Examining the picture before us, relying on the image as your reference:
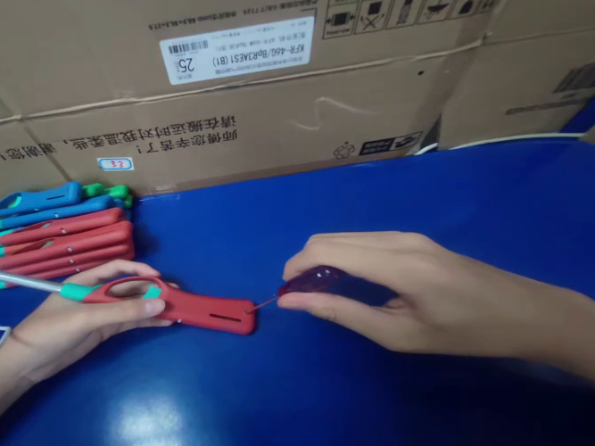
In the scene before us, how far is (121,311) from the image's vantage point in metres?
0.18

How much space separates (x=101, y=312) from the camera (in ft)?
0.57

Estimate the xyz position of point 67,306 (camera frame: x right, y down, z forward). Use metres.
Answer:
(-0.162, 0.082, 0.171)

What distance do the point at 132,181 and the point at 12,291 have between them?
223 millimetres

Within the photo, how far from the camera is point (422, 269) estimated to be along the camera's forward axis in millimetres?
141

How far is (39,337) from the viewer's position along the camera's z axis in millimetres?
152

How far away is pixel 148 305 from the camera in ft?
0.64

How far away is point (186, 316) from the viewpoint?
8.49 inches

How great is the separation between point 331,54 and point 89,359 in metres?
0.43

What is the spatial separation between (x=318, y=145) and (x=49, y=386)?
0.44m

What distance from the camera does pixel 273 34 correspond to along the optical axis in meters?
0.26

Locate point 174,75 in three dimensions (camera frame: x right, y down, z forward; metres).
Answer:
(-0.118, -0.195, 0.255)

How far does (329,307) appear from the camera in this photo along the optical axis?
0.543 ft

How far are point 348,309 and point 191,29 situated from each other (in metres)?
0.31

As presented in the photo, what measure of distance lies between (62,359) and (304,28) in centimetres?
42.2

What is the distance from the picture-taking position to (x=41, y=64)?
7.85 inches

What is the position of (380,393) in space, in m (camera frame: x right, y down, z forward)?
(0.058, 0.176, 0.263)

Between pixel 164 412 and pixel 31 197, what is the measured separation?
12.70 inches
